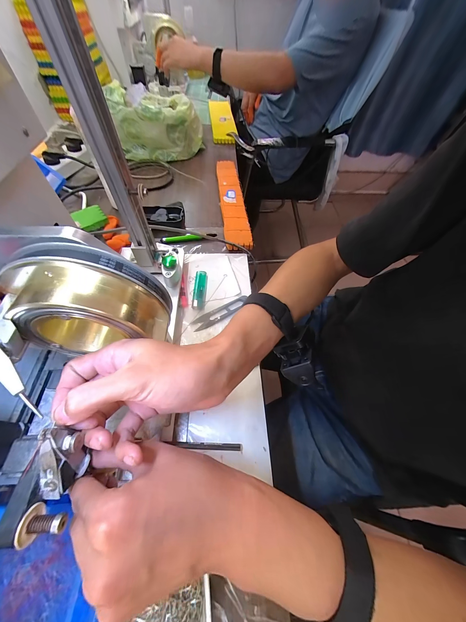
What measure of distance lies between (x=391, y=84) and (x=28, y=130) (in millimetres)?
1482

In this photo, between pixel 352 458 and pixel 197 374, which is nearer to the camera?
pixel 197 374

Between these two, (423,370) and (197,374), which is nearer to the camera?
(197,374)

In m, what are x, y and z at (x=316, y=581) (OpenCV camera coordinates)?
(0.053, 0.172, 0.139)

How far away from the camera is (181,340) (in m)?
0.337

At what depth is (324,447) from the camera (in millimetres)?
378

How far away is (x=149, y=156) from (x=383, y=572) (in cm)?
84.2

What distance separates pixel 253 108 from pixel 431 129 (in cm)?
117.9

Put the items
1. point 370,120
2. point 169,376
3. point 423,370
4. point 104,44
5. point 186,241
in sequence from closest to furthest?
point 169,376, point 423,370, point 186,241, point 104,44, point 370,120

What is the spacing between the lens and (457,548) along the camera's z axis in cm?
26.1

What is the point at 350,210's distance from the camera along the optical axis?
1.646 meters

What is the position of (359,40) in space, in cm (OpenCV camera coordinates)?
(36.3, -77.2, 62.6)

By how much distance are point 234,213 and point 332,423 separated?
466mm

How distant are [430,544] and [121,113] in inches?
38.98

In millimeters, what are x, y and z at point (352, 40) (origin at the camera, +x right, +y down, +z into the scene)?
(332, -749, 607)

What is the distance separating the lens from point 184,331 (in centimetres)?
34.5

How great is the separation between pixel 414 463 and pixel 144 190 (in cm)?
47.2

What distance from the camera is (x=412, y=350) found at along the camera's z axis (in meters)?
0.274

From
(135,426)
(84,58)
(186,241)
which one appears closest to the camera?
(135,426)

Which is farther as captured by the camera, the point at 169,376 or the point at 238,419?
the point at 238,419

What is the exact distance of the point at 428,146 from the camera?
132.4 centimetres

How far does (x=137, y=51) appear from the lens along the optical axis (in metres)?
0.800

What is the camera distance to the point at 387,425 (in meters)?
0.291
